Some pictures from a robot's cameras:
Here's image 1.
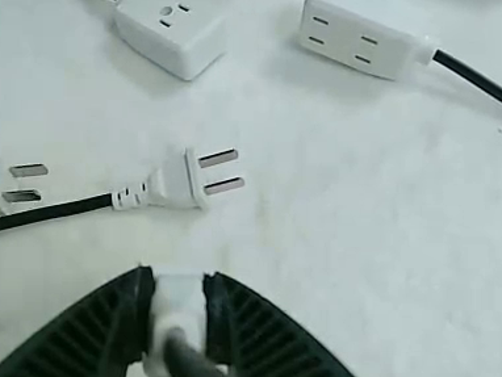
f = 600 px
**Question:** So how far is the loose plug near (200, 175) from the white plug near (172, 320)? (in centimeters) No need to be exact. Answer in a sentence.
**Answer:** The distance is about 11 centimetres.

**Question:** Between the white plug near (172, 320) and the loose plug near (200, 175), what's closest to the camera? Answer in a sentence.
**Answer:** The nearer one is the white plug.

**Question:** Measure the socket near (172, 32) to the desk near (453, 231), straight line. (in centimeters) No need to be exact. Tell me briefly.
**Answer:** approx 14 centimetres

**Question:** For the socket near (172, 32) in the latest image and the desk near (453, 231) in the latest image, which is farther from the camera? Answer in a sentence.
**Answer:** The socket lies farther out.

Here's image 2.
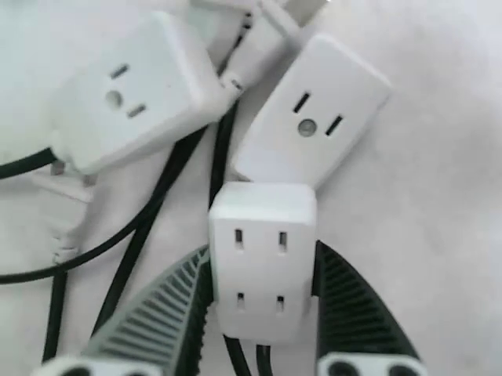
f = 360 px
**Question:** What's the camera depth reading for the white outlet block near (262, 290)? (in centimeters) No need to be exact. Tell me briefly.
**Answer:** 11 centimetres, roughly.

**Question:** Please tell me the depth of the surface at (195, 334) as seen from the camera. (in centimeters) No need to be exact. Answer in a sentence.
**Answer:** That's 9 centimetres.

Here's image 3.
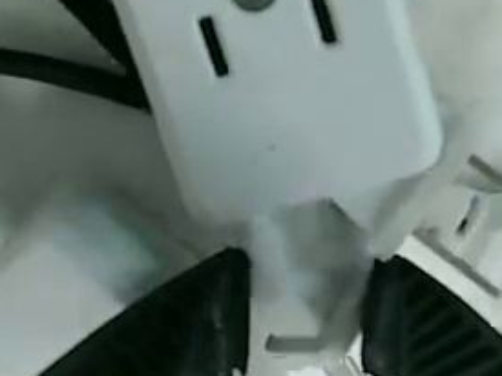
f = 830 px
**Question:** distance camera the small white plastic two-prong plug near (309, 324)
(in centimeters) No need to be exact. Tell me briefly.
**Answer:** Roughly 12 centimetres.

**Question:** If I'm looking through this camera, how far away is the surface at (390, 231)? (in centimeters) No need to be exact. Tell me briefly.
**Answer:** Depth: 12 centimetres.

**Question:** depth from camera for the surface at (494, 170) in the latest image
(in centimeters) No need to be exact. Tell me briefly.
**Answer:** Roughly 12 centimetres from the viewpoint.

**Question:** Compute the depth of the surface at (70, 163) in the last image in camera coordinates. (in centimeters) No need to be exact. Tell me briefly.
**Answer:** Maybe 13 centimetres.

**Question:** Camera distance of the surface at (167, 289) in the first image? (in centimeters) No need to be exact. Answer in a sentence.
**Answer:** The camera is 13 centimetres from the surface at (167, 289) in the first image.

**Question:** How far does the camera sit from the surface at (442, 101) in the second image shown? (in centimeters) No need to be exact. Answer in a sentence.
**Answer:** I'd say 11 centimetres.

